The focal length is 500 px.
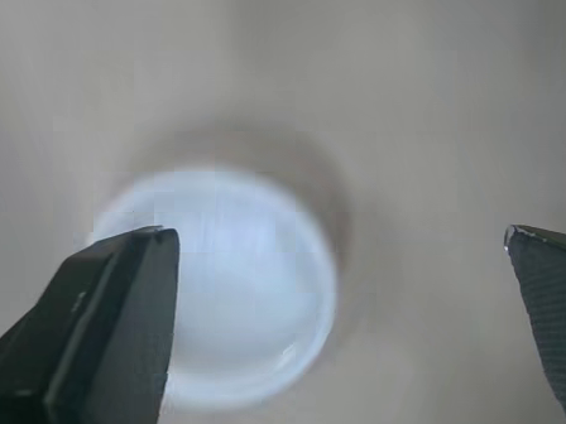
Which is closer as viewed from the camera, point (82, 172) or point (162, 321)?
point (162, 321)

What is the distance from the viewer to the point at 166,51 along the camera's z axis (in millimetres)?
122

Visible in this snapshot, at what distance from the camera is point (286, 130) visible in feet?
0.414

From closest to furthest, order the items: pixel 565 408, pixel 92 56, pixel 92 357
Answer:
pixel 92 357, pixel 565 408, pixel 92 56

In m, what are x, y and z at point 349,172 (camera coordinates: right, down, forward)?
(0.017, -0.010, 0.129)

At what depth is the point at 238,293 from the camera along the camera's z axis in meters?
0.137

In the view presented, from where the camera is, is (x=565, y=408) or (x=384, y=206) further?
(x=384, y=206)

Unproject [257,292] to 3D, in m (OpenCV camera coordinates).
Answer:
(-0.007, 0.022, 0.137)

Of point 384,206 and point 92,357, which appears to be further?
point 384,206

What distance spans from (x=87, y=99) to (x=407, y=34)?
0.081 metres

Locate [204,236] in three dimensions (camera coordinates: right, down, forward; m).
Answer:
(-0.021, 0.006, 0.134)

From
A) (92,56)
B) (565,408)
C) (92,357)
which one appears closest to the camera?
(92,357)

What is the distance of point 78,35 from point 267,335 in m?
0.091

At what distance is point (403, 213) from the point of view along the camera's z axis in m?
0.130

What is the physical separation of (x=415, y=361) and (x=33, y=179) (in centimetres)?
11.3

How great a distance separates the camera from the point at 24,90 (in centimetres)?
12.6

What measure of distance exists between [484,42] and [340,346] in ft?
0.286

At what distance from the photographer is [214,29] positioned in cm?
12.0

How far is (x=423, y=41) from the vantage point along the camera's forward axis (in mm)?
119

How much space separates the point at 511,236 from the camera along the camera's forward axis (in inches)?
4.05

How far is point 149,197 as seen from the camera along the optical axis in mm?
132

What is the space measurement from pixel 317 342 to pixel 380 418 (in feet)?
0.095
